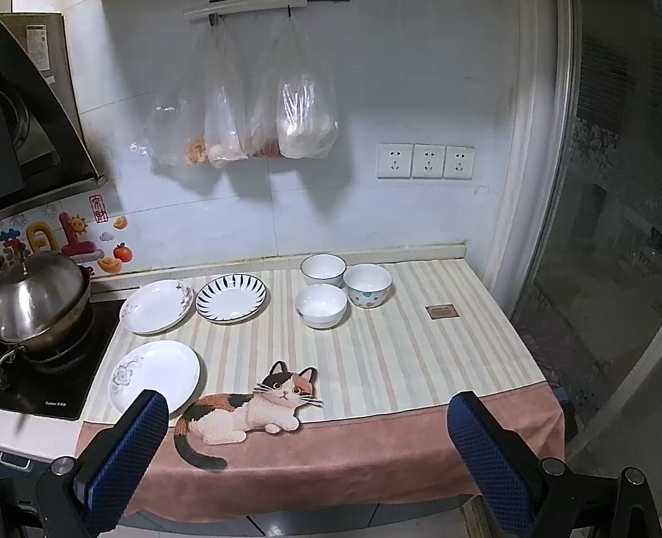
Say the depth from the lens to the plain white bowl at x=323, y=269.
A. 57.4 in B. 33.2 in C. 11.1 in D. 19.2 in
B.

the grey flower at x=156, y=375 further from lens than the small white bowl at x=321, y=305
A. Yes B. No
B.

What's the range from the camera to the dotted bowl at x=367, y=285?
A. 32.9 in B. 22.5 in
A.

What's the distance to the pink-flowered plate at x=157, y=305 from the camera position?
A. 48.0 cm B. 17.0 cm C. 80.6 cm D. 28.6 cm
C.

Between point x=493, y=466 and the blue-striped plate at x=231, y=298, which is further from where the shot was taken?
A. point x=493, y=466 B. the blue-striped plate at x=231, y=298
B.

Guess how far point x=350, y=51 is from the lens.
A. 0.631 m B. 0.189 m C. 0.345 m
A.

